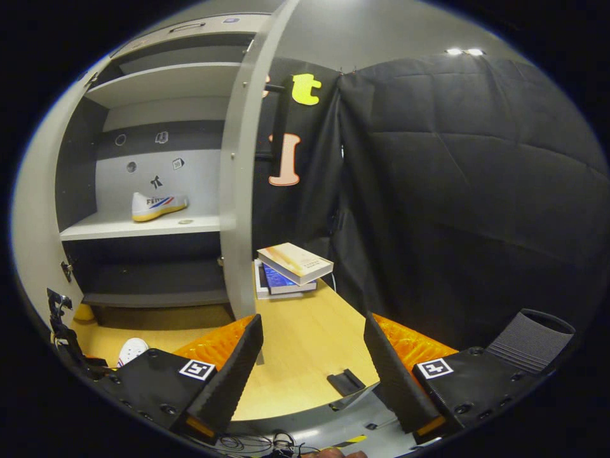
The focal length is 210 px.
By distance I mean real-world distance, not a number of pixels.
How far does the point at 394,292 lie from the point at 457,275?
34.6cm

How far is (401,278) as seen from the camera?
2.761 ft

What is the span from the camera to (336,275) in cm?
117.5

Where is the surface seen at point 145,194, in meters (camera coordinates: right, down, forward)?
(-0.545, -0.137, 0.528)

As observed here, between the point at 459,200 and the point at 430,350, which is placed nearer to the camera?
the point at 430,350

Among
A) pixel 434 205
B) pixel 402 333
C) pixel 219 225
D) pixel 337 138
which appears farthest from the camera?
pixel 337 138

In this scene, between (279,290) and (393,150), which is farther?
(393,150)

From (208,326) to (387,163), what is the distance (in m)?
0.974

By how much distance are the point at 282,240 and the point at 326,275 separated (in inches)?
14.48

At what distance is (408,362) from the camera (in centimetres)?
6.8

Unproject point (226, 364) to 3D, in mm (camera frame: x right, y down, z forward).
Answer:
(-39, 74, 72)

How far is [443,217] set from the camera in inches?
24.96

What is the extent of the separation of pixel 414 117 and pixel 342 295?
3.716 ft

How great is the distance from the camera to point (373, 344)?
0.109 meters

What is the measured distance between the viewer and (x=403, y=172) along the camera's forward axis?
0.759 metres

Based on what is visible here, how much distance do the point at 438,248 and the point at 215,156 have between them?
0.905 metres

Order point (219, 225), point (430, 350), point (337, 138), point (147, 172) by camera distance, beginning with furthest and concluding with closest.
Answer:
point (337, 138) > point (147, 172) > point (219, 225) > point (430, 350)

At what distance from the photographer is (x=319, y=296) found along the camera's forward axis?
0.720 metres

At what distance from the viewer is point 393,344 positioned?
9.0cm

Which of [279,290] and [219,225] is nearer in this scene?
[219,225]

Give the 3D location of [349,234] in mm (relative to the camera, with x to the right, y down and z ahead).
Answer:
(252, 35, 1138)

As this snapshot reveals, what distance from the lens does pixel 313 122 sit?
1.031m

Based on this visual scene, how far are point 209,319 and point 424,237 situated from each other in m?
0.838
